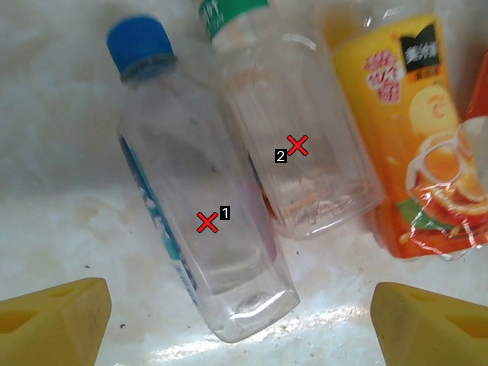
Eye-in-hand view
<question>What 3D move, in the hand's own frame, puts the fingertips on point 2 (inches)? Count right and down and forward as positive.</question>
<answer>+1.1, -1.0, +2.9</answer>
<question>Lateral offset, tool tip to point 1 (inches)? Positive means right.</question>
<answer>-0.6</answer>
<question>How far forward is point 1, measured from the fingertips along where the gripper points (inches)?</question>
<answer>1.9</answer>
